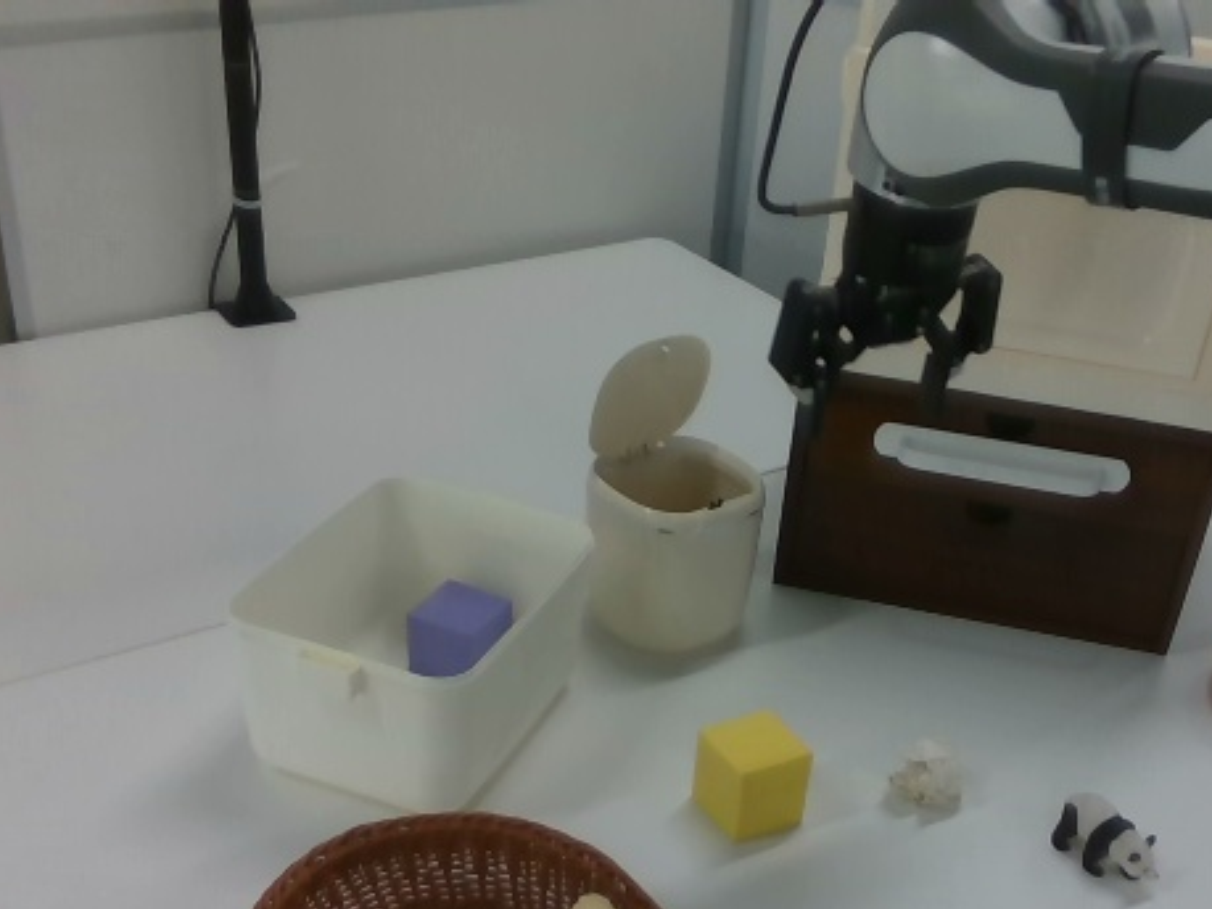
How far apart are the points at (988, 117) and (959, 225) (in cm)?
19.7
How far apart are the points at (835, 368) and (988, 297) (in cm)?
10.9
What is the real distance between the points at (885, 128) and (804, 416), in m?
0.272
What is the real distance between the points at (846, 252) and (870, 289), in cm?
2.6
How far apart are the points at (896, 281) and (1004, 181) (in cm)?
19.8
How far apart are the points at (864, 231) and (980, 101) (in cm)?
21.1
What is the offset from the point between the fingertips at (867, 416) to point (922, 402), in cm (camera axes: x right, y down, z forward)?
3.8, -1.1, 1.5
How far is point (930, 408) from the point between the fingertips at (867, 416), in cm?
4.4
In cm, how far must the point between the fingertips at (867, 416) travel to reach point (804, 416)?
5.5
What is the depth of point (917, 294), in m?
0.988
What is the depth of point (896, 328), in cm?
99.9
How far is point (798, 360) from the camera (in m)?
0.982
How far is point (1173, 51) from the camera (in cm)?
79.9
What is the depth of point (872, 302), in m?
0.977
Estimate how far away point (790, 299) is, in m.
0.974
